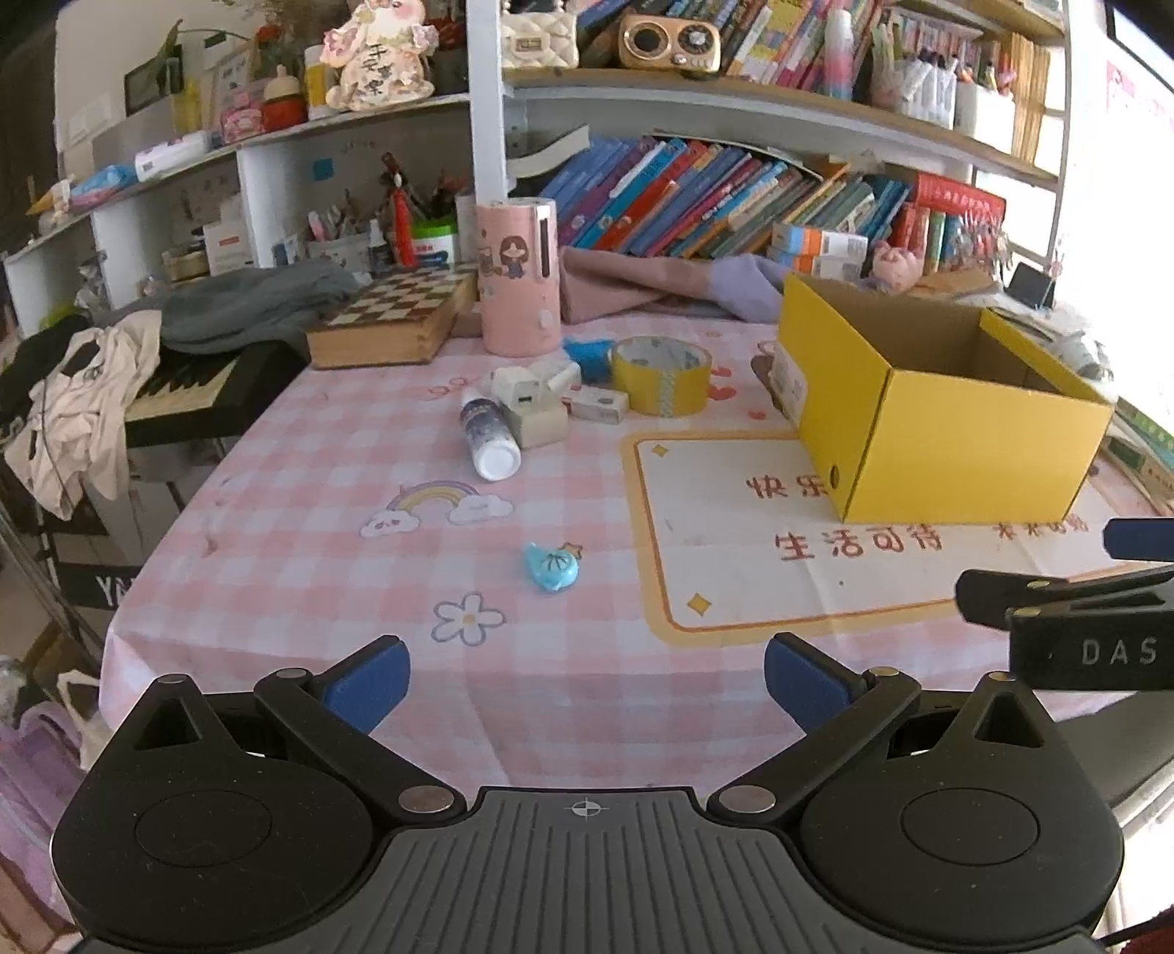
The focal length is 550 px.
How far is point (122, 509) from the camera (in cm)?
81.5
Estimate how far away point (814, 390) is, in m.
0.40
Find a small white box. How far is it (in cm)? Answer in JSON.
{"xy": [600, 404], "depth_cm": 44.6}
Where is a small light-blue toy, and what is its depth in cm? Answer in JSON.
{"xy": [552, 566], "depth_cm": 30.5}
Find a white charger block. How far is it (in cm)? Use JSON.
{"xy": [529, 416], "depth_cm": 40.5}
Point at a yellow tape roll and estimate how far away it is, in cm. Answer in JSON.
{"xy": [661, 375], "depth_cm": 43.8}
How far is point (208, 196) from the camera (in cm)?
80.6
